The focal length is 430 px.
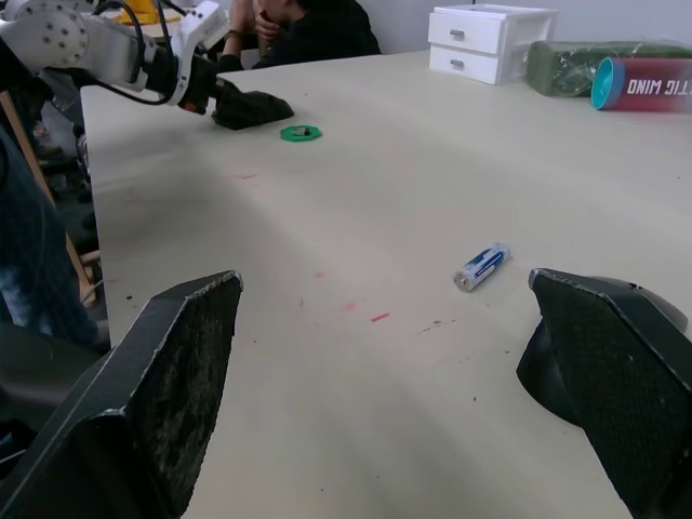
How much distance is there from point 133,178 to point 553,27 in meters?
0.69

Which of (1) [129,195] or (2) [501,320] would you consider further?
(1) [129,195]

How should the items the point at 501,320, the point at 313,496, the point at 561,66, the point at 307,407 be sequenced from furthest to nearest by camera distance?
the point at 561,66 > the point at 501,320 > the point at 307,407 > the point at 313,496

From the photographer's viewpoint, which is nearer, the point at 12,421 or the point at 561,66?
the point at 12,421

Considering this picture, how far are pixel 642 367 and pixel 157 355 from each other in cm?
7.4

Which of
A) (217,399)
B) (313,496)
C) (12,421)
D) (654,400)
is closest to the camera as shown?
(654,400)

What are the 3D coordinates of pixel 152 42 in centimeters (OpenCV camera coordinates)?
(-20.6, -22.7, 44.4)

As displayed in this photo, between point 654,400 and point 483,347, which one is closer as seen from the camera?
point 654,400

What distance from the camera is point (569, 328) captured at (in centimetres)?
8.7

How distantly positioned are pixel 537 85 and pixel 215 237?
60.9 centimetres

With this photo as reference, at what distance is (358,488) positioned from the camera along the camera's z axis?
0.529ft

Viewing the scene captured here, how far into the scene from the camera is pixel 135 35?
428 mm

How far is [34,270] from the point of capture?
0.88 m

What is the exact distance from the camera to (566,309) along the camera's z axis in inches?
3.48

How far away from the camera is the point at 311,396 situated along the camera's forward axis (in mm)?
197

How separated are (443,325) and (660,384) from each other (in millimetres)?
175

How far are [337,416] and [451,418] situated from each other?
50mm

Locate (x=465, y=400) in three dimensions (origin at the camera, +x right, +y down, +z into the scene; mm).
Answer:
(55, 66, 194)

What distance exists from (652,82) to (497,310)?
20.16 inches

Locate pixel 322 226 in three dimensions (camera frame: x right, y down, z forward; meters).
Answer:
(-0.018, -0.023, 0.324)

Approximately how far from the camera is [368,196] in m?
0.37

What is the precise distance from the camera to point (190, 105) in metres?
0.50

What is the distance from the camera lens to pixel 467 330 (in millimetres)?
232
